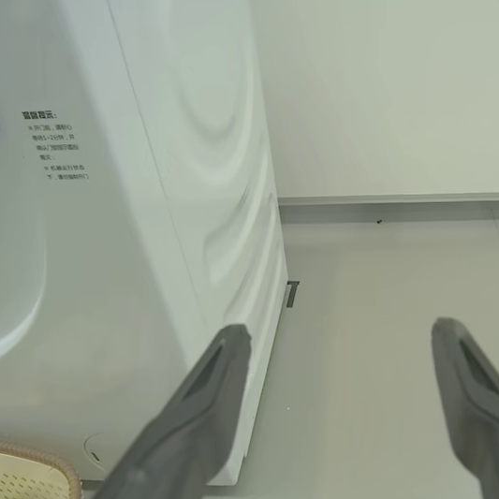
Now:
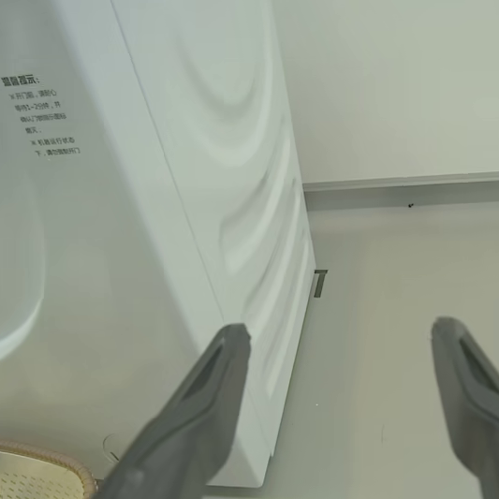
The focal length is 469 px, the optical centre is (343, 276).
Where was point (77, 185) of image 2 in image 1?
[82, 205]
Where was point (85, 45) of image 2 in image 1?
[99, 87]
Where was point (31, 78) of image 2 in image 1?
[49, 113]
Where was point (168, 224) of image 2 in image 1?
[161, 240]
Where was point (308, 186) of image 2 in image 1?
[282, 201]
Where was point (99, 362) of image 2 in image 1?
[88, 365]
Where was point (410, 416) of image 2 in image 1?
[375, 419]
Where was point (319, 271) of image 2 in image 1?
[291, 282]
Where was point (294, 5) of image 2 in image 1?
[273, 32]
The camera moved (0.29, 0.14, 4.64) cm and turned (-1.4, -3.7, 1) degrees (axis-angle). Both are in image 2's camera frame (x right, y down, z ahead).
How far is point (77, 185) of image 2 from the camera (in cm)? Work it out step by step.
Same point in image 1: (82, 205)
Lens distortion: small
Corrected for the turn = (82, 205) rotated by (1.4, 3.7, -1) degrees = (118, 200)
Shift in x = 118 − 77 = 41 px
Pixels from centre = 118 − 343 = -225 px
Depth = (focal length × move right − pixels from centre × move ahead) / shift = (469 × 0.29 − (-225) × 4.64) / 41 = (136.01 − (-1044)) / 41 = 1180.01 / 41 = 28.8 cm
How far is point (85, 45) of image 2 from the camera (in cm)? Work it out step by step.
Same point in image 1: (99, 87)
Lens distortion: too large to triangulate
Depth by eye ≈ 23.8 cm
